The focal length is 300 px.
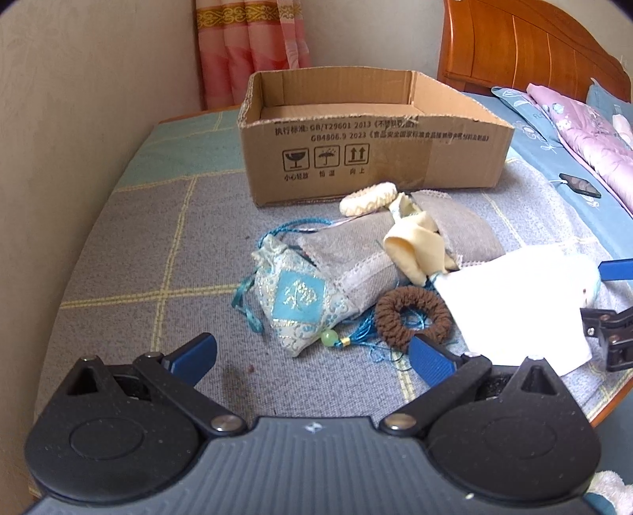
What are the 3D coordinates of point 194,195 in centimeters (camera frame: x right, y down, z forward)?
(-11.5, -6.9, 26.5)

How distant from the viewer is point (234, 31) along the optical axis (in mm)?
592

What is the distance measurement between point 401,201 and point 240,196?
14.2cm

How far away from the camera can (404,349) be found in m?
0.154

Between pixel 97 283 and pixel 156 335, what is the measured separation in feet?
0.288

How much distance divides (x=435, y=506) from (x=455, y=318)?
0.142 metres

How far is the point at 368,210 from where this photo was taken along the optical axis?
217mm

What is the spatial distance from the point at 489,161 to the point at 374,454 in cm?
28.2

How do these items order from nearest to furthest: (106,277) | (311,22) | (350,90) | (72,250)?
(106,277)
(72,250)
(350,90)
(311,22)

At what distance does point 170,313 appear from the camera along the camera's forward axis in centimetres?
18.0

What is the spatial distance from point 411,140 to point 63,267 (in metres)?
0.333

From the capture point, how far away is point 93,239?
23.1 cm

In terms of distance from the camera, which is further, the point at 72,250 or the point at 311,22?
the point at 311,22

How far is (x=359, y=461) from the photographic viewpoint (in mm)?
48

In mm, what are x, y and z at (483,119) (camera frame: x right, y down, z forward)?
(185, -159, 252)

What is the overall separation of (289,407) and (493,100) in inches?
52.41

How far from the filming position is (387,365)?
15.5 centimetres

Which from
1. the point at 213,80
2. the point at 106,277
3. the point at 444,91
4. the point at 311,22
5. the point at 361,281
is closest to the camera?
the point at 361,281

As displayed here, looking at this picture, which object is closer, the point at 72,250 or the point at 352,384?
the point at 352,384

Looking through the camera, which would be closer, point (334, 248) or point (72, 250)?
point (334, 248)

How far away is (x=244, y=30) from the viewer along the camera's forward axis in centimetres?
59.8

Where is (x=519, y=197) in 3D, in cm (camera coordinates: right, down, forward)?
(23.2, -7.7, 26.6)

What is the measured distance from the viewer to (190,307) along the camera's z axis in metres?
0.183
